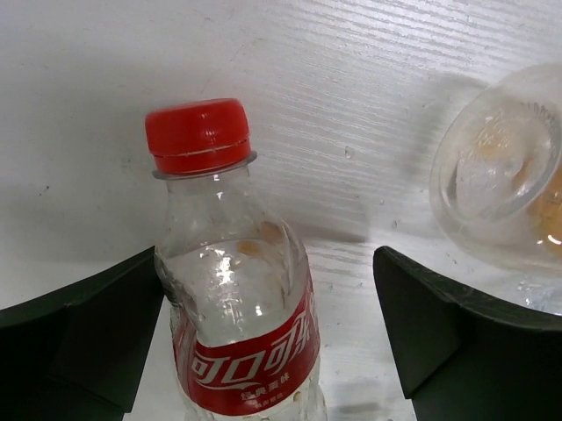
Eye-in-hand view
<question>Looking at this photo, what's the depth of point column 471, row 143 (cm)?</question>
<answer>14.2</answer>
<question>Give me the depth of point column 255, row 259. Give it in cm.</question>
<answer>10.7</answer>
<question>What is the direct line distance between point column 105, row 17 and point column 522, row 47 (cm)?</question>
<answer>15.2</answer>
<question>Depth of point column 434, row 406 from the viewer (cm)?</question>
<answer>9.2</answer>
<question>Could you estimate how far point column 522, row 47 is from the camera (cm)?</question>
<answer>12.9</answer>
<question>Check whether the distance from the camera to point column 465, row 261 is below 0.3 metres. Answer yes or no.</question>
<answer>yes</answer>
